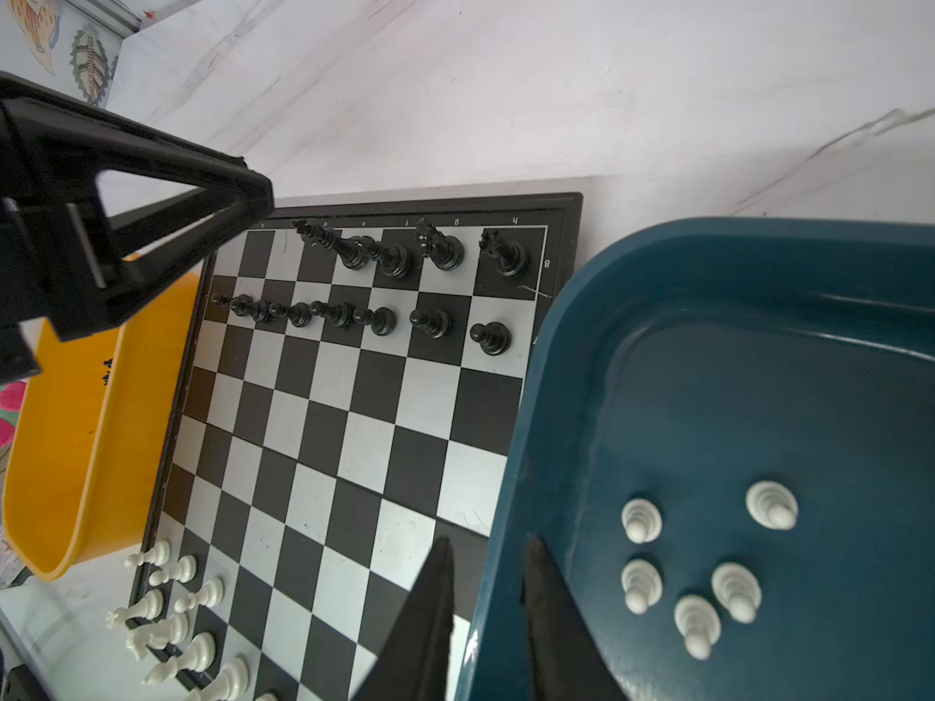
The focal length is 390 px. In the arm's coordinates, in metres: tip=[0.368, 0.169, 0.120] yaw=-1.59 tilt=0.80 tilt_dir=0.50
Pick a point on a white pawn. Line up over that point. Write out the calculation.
White pawn: at (736, 586)
Going straight down, the gripper lands at: (577, 493)
Error right in the image ~ 0.059 m
Error up in the image ~ -0.026 m
Image right, in the arm's axes = (cos(yaw), sin(yaw)) = (cos(-1.59), sin(-1.59)) = (-0.019, -1.000)
Image up, in the arm's axes = (-sin(yaw), cos(yaw)) = (1.000, -0.019)
Move = error right * image right + error up * image up = 0.059 * (-0.019, -1.000) + (-0.026) * (1.000, -0.019) = (-0.027, -0.059) m
Target = tip + move = (0.368, 0.169) + (-0.027, -0.059) = (0.341, 0.110) m
Distance to move = sqrt((-0.027)**2 + (-0.059)**2) = 0.065 m
Lined up already (within 0.02 m)? 0.065 >= 0.02, so no
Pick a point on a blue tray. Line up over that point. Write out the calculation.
Blue tray: at (834, 358)
Going straight down, the gripper lands at: (577, 493)
Error right in the image ~ 0.100 m
Error up in the image ~ 0.052 m
Image right, in the arm's axes = (cos(yaw), sin(yaw)) = (cos(-1.59), sin(-1.59)) = (-0.019, -1.000)
Image up, in the arm's axes = (-sin(yaw), cos(yaw)) = (1.000, -0.019)
Move = error right * image right + error up * image up = 0.100 * (-0.019, -1.000) + 0.052 * (1.000, -0.019) = (0.050, -0.101) m
Target = tip + move = (0.368, 0.169) + (0.050, -0.101) = (0.418, 0.068) m
Distance to move = sqrt(0.050**2 + (-0.101)**2) = 0.113 m
Lined up already (within 0.02 m)? 0.113 >= 0.02, so no
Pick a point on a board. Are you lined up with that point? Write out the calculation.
Board: at (340, 434)
Going straight down, the gripper lands at: (577, 493)
Error right in the image ~ -0.137 m
Error up in the image ~ 0.023 m
Image right, in the arm's axes = (cos(yaw), sin(yaw)) = (cos(-1.59), sin(-1.59)) = (-0.019, -1.000)
Image up, in the arm's axes = (-sin(yaw), cos(yaw)) = (1.000, -0.019)
Move = error right * image right + error up * image up = -0.137 * (-0.019, -1.000) + 0.023 * (1.000, -0.019) = (0.026, 0.137) m
Target = tip + move = (0.368, 0.169) + (0.026, 0.137) = (0.394, 0.306) m
Distance to move = sqrt(0.026**2 + 0.137**2) = 0.139 m
Lined up (within 0.02 m)? 0.139 >= 0.02, so no
